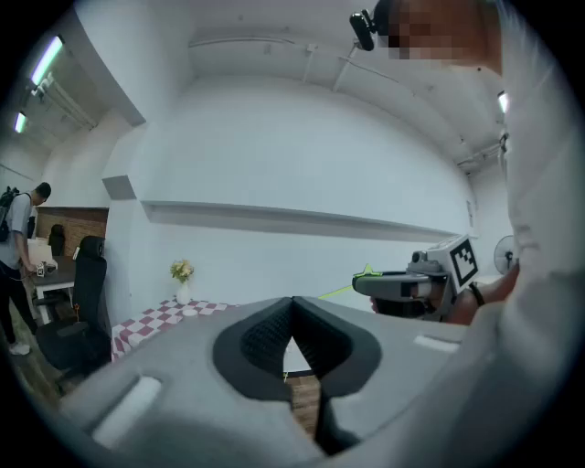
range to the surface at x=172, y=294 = 33.8 inches.
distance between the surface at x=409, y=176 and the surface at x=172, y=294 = 100.2 inches.
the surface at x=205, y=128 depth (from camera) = 34.6 inches.
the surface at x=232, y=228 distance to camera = 39.7 inches.
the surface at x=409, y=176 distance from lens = 46.9 inches.
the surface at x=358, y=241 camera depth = 46.6 inches.
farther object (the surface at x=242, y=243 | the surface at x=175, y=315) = The surface at x=242, y=243.
